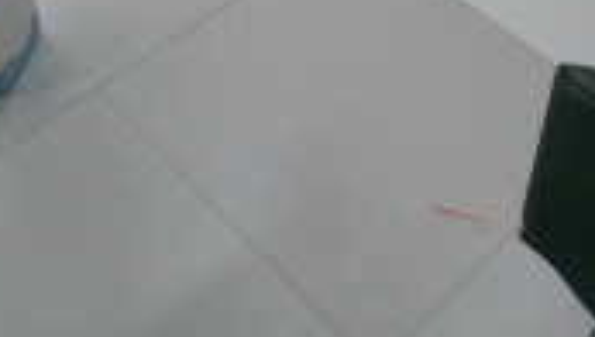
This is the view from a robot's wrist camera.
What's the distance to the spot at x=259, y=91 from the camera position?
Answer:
Roughly 19 cm
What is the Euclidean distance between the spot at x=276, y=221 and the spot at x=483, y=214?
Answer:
Roughly 5 cm
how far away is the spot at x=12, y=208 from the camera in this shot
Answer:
Roughly 16 cm
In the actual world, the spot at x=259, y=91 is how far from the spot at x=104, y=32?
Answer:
Roughly 4 cm
